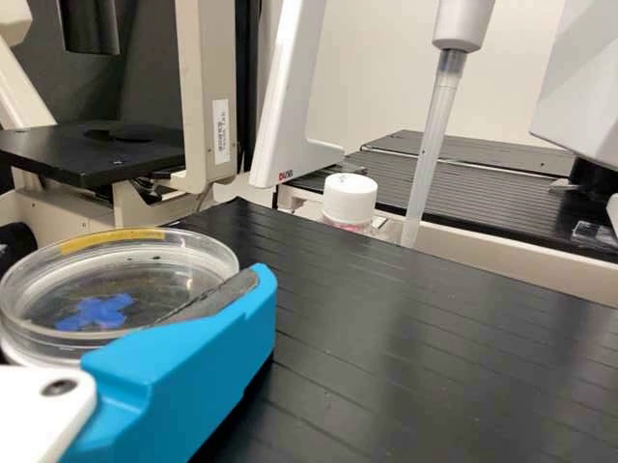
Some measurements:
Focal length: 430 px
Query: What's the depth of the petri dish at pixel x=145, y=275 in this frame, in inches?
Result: about 8.5 in
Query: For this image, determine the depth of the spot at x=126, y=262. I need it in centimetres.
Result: about 22.4 cm
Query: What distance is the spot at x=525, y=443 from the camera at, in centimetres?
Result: about 14.4 cm
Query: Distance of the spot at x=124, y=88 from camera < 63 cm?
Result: no
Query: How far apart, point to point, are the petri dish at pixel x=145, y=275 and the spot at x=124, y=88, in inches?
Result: about 41.3 in
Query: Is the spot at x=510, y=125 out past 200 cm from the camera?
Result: no
